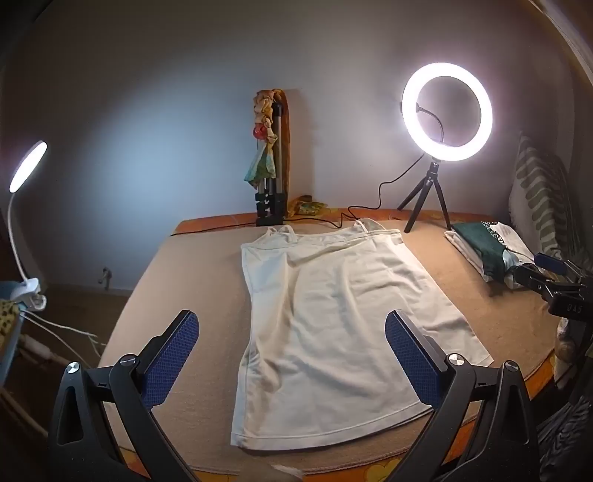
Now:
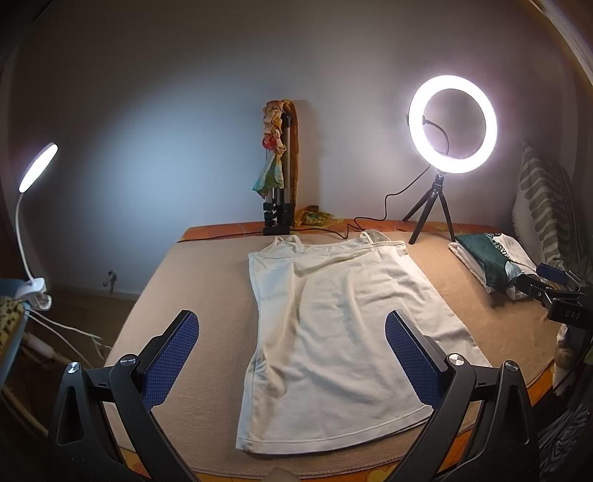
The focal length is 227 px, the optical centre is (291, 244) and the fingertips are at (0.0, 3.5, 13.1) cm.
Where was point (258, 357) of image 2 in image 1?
[251, 351]
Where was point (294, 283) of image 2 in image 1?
[288, 273]
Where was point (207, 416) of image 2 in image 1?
[201, 412]
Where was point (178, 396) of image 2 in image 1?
[171, 392]
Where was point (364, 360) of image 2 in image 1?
[359, 352]
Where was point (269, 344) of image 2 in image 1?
[262, 337]
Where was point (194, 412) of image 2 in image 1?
[188, 408]
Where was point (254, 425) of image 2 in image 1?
[249, 420]
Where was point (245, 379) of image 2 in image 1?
[239, 373]
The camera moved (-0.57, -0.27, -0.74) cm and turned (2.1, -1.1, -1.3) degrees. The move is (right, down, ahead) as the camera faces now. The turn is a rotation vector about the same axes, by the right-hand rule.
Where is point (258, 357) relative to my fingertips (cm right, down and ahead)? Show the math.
In image 1: (251, 351)
Lens distortion: small
With the camera's turn undone = (251, 351) rotated by (-2.1, 1.1, 1.3) degrees = (252, 360)
Parallax in x = 252 − 258 = -6 px, too small to triangulate
Estimated depth ≈ 24.3 cm
Right of the camera ≈ -3.9 cm
Down from the camera ≈ 13.4 cm
Offset = (right, down, depth) − fingertips = (-3.9, 13.4, 24.3) − (0.0, 3.5, 13.1) = (-3.9, 9.9, 11.2) cm
Is that point where the fingertips would close? no
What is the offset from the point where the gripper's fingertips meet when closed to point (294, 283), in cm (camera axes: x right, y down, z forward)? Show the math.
In image 1: (288, 273)
Lens distortion: small
With the camera's turn undone = (288, 273) rotated by (-2.1, 1.1, 1.3) degrees = (292, 281)
Parallax in x = 292 − 294 = -2 px, too small to triangulate
Estimated depth ≈ 38.1 cm
Right of the camera = (x − centre x) × depth ÷ focal length = (294 − 291) × 38.1 ÷ 227 = 0.5 cm
Down from the camera = (y − centre y) × depth ÷ focal length = (283 − 244) × 38.1 ÷ 227 = 6.5 cm
Offset = (right, down, depth) − fingertips = (0.5, 6.5, 38.1) − (0.0, 3.5, 13.1) = (0.5, 3.0, 25.0) cm
Is that point where the fingertips would close? no
